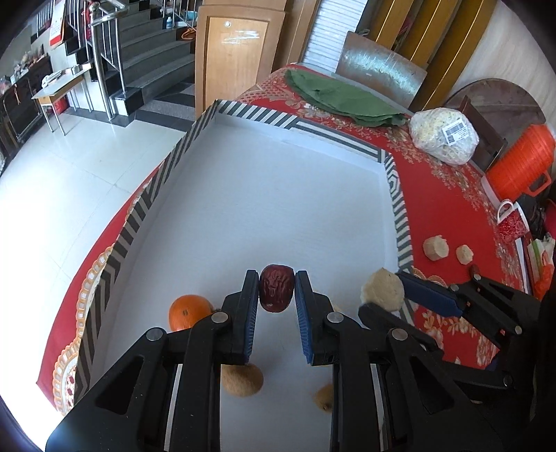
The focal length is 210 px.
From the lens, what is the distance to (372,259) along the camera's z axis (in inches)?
7.57

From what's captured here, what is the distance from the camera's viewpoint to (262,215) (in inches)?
7.49

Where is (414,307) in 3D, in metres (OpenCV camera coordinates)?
(0.145, 0.084, 0.177)

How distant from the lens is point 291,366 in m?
0.134

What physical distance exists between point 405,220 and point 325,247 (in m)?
0.084

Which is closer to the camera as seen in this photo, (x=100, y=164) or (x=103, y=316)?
(x=103, y=316)

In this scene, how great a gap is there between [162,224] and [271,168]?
12.3 cm

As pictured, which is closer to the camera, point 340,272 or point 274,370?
point 274,370

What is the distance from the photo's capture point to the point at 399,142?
0.336 m

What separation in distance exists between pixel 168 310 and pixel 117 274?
46mm

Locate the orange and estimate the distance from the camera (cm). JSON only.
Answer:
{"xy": [189, 312], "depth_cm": 11.0}

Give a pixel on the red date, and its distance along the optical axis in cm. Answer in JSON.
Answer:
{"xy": [276, 287], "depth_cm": 11.2}

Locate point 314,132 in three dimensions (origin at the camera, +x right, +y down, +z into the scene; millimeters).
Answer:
(46, -111, 231)

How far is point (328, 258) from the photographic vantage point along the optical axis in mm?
184

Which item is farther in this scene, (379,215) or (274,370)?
(379,215)

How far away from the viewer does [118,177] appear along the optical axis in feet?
3.495

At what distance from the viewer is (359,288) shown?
0.175 metres

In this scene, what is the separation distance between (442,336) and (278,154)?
28.8 cm

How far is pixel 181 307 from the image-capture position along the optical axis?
0.362 ft
